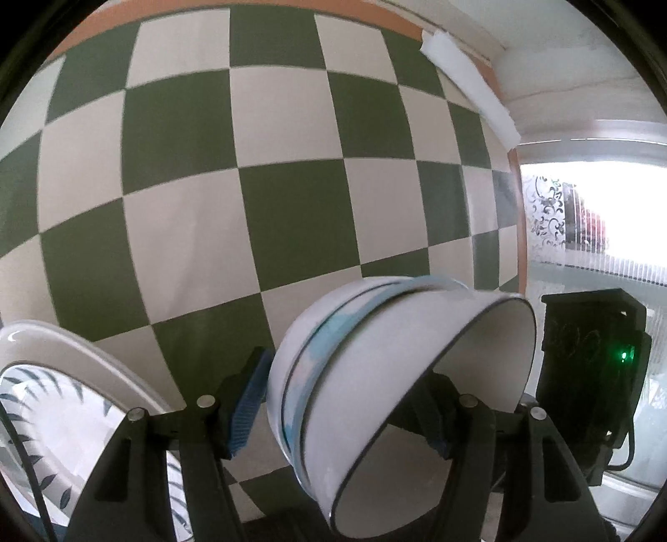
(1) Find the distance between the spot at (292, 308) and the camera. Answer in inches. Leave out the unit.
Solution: 6.6
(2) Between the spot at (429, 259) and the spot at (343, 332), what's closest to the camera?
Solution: spot at (343, 332)
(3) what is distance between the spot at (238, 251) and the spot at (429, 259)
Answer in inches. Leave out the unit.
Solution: 6.4
